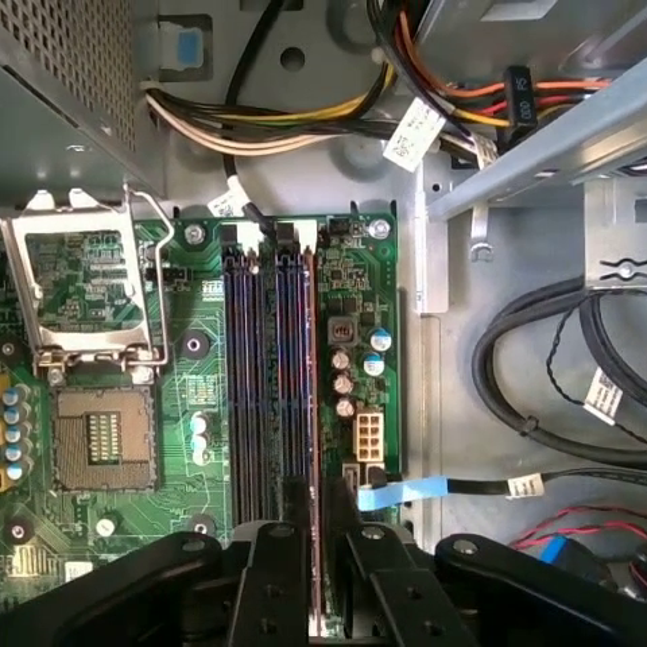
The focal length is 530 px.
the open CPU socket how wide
A grasp on the open CPU socket requires a jaw opening of about 40 millimeters.
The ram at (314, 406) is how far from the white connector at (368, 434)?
The vector from the white connector to the ram has a length of 25 millimeters.
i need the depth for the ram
The z-distance from the camera to the ram is 194 millimeters.
